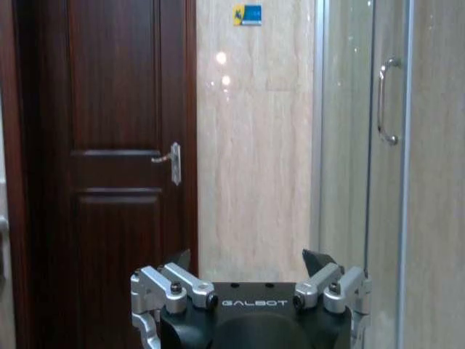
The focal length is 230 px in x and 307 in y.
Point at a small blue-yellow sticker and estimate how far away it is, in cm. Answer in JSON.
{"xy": [248, 14], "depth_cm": 101.8}
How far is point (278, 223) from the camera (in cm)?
106.2
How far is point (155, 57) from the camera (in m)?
1.106
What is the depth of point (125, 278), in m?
1.153
